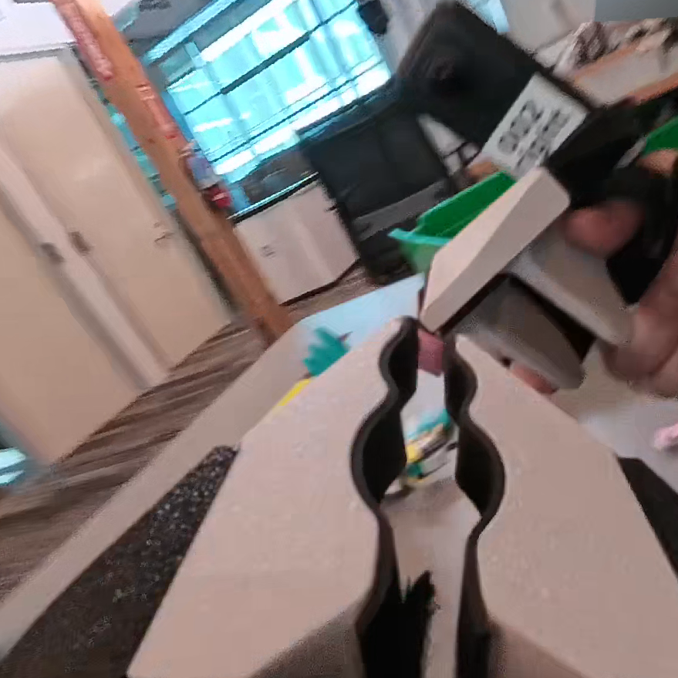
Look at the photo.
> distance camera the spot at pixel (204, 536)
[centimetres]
8.2 cm.
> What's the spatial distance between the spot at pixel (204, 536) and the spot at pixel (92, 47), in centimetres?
412.0 cm.
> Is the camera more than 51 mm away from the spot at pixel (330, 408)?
Yep.
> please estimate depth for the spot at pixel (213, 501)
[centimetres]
8.7 cm.
